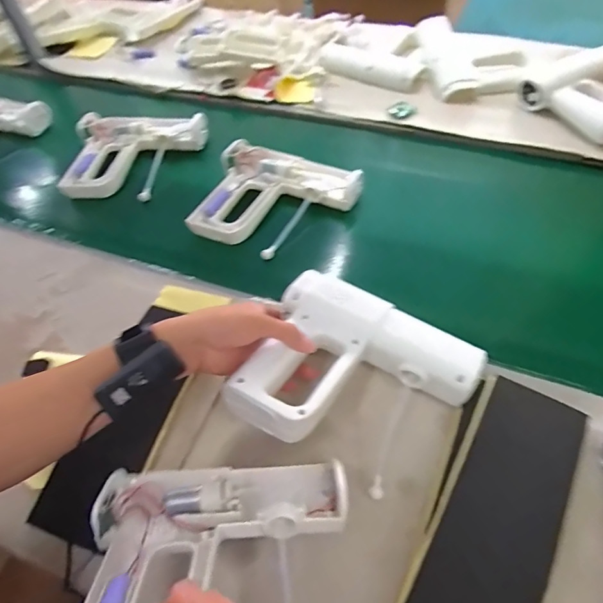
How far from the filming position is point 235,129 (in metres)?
0.86

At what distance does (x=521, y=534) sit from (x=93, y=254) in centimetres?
60.9

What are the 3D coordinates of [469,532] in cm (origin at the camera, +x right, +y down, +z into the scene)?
(14.9, 20.4, 37.8)

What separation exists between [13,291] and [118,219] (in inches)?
8.23

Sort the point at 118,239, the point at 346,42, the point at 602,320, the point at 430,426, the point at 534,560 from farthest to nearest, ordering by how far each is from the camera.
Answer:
the point at 346,42 → the point at 118,239 → the point at 602,320 → the point at 430,426 → the point at 534,560

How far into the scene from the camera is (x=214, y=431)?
1.508ft

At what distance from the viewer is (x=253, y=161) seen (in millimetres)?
702

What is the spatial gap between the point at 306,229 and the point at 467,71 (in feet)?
1.49

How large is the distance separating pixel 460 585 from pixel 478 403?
16.3 cm

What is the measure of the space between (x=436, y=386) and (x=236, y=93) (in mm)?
710

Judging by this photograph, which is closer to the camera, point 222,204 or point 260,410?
point 260,410

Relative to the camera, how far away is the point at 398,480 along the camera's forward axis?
16.14 inches

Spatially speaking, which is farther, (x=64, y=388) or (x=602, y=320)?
(x=602, y=320)

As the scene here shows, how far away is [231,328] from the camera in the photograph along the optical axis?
0.40 metres

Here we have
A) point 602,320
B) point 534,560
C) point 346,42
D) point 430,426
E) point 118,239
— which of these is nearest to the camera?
point 534,560

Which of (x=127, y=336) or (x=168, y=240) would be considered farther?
(x=168, y=240)

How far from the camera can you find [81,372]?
0.37 meters

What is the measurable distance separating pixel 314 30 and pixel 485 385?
83.0cm

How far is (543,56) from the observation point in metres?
0.78

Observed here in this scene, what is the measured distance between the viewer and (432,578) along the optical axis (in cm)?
37.2

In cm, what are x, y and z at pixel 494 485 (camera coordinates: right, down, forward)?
(17.5, 16.7, 38.8)

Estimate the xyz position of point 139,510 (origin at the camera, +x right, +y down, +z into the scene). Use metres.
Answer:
(-0.150, 0.194, 0.395)

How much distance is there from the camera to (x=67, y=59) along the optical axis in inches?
38.71
